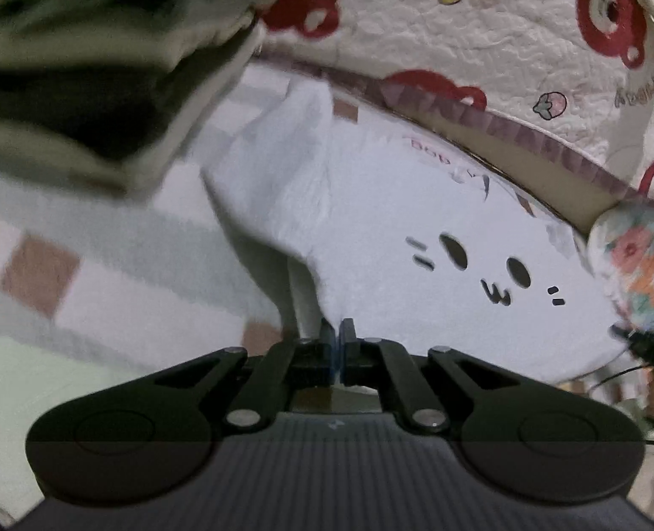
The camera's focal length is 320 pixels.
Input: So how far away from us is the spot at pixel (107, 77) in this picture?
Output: 6.3 in
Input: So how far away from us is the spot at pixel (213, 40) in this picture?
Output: 10.2 in
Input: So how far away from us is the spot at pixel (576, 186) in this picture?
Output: 22.0 in
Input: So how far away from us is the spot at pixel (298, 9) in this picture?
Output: 15.4 in
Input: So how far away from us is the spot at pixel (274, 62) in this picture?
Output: 18.1 in
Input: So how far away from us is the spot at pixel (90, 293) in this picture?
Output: 7.3 in
